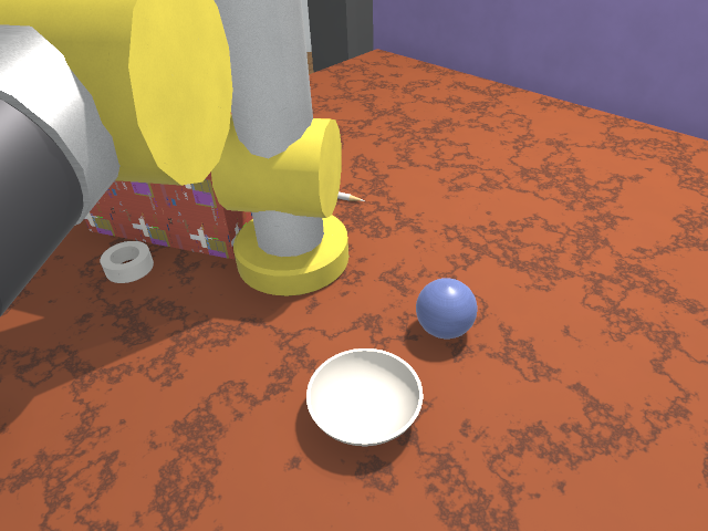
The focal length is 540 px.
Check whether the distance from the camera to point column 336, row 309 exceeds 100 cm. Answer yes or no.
no
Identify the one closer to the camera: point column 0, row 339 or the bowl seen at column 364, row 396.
the bowl seen at column 364, row 396
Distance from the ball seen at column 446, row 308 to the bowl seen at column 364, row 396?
10.6 cm
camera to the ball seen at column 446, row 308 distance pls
47.7 cm
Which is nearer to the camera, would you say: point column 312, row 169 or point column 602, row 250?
point column 312, row 169
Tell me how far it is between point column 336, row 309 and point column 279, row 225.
10.3 cm
